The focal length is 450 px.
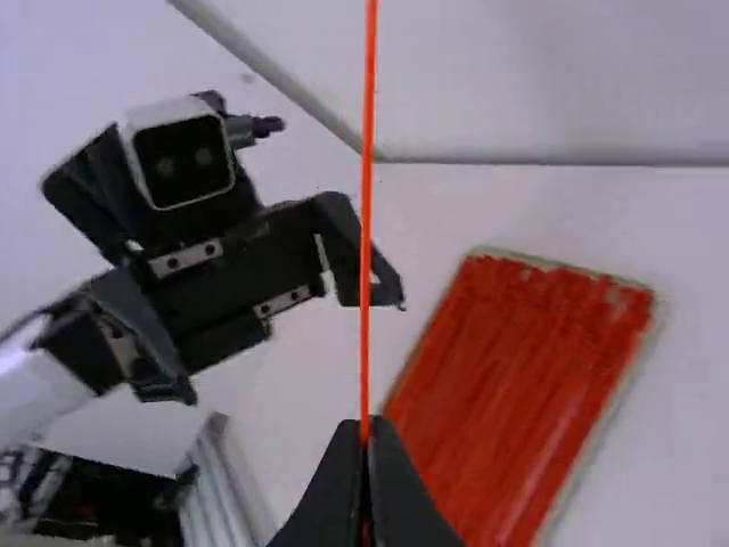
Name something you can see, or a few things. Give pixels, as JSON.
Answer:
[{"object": "tie", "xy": [366, 219]}]

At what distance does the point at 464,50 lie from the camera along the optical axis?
0.511m

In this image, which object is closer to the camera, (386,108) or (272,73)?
(386,108)

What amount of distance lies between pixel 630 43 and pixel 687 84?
63 millimetres

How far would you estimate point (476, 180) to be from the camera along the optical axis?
69.1 cm

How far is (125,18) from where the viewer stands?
701mm

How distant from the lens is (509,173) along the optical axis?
641 millimetres

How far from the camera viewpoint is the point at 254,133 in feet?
0.751

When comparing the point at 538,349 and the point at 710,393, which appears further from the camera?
the point at 538,349

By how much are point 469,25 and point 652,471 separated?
1.493 feet

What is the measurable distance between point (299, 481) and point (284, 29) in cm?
68.8

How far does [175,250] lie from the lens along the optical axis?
9.24 inches

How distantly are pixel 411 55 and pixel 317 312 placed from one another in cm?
47.8

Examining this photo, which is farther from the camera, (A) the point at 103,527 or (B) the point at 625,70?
(A) the point at 103,527

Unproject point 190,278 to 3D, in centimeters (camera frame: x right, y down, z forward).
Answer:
(-9.4, 0.0, 24.0)

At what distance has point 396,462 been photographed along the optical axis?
7.1 centimetres

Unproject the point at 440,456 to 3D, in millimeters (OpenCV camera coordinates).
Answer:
(82, 197, 494)

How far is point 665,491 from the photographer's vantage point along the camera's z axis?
343 mm
